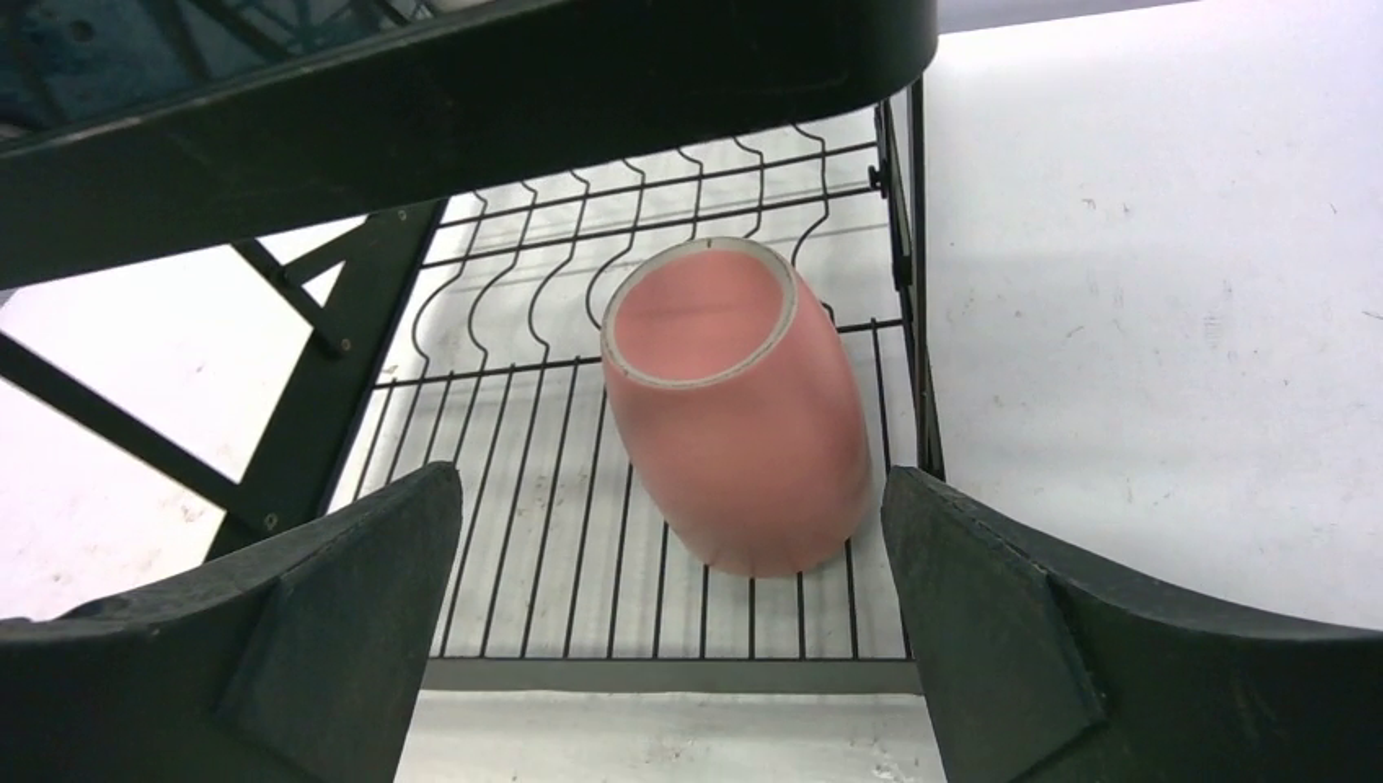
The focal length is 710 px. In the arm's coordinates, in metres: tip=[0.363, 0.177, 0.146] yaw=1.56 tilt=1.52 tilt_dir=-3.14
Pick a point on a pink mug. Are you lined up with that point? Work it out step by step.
Pink mug: pixel (733, 390)
Spot straight below the gripper: (672, 477)
Gap right in the image: about 0.010 m
Gap up in the image: about 0.036 m
Image right, in the arm's axes = (cos(yaw), sin(yaw)) = (cos(1.56), sin(1.56)) = (0.011, 1.000)
Image up, in the arm's axes = (-sin(yaw), cos(yaw)) = (-1.000, 0.011)
Move = gap right * image right + gap up * image up = 0.010 * (0.011, 1.000) + 0.036 * (-1.000, 0.011) = (-0.036, 0.010) m
Goal = tip + move = (0.363, 0.177) + (-0.036, 0.010) = (0.327, 0.187) m
Length of the move = sqrt((-0.036)^2 + 0.010^2) = 0.037 m
Lined up (within 0.02 m)? 0.037 >= 0.02, so no
